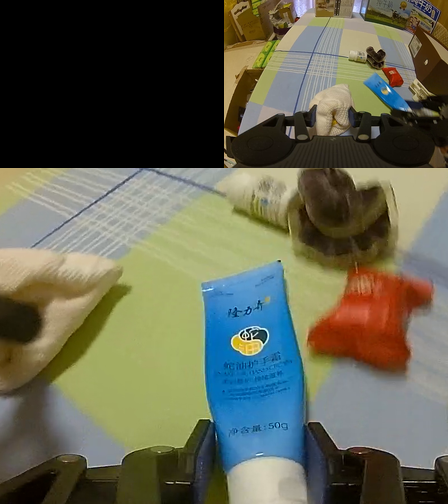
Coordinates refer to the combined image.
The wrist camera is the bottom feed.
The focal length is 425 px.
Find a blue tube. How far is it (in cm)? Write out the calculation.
Position in the image: (255, 359)
Endpoints: (210, 413), (306, 395)
Span in the image = sqrt((306 - 210)^2 + (413 - 395)^2) = 98 px
Actual span ≈ 3.3 cm
Depth = focal length * actual span / span in the image = 425 * 3.3 / 98 = 14.3 cm
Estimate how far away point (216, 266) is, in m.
0.24
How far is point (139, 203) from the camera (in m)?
0.28
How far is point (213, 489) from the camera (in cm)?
14.3
